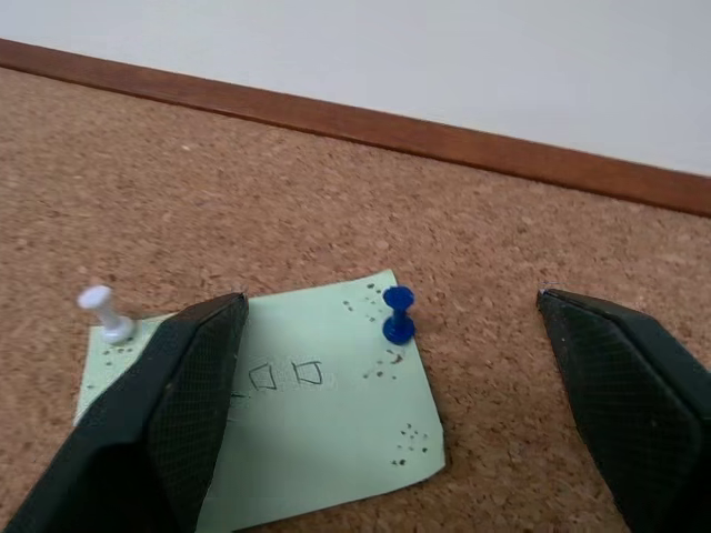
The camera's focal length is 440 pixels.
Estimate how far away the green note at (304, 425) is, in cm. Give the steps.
Actual size ≈ 5.0 cm
Endpoints: (271, 295), (326, 508)
Size in pixels = √((326 − 271)² + (508 − 295)²) = 220 px
Depth = focal length × actual size / size in pixels = 440 × 5.0 / 220 = 10.0 cm
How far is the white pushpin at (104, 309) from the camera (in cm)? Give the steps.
Actual size ≈ 1.5 cm
Endpoints: (88, 287), (127, 341)
Size in pixels = √((127 − 88)² + (341 − 287)²) = 67 px
Depth = focal length × actual size / size in pixels = 440 × 1.5 / 67 = 9.9 cm
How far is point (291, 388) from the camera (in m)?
0.095
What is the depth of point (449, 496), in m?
0.082
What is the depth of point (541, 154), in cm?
14.2
